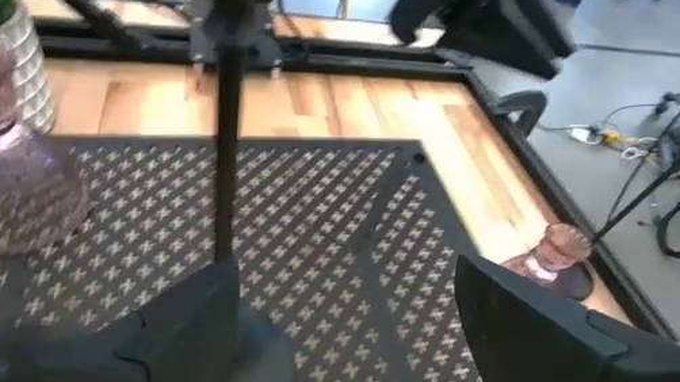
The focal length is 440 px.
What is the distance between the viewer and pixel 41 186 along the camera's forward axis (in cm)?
23.3

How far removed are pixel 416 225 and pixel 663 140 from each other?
277.8 centimetres

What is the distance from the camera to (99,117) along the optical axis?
19.25 inches

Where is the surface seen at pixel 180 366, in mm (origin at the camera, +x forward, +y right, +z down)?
(65, -24, 27)

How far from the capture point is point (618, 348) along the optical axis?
2.52 inches

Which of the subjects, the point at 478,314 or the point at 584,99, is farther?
the point at 584,99

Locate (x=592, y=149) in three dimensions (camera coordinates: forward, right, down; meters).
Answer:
(2.335, 1.293, -0.211)

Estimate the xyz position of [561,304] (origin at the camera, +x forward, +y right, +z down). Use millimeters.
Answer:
(79, 39, 20)

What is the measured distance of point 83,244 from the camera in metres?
0.221

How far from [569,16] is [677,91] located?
103.2cm

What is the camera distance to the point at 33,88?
40.9cm

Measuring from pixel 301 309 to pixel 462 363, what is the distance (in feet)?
0.282

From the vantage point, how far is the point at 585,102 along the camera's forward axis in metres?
2.683

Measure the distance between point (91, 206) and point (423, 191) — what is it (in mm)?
212

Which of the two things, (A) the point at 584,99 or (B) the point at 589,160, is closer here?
(B) the point at 589,160

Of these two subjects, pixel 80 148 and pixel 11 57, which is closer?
pixel 11 57

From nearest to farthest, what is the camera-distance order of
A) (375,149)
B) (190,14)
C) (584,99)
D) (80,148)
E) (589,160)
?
(80,148) < (375,149) < (190,14) < (589,160) < (584,99)

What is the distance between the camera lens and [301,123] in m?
0.561

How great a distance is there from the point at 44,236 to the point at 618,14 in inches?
189.02

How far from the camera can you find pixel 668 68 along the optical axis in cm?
331.4

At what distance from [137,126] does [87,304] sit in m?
0.337

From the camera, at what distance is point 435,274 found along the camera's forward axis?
262mm

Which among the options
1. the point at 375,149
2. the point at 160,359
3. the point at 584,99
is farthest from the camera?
the point at 584,99
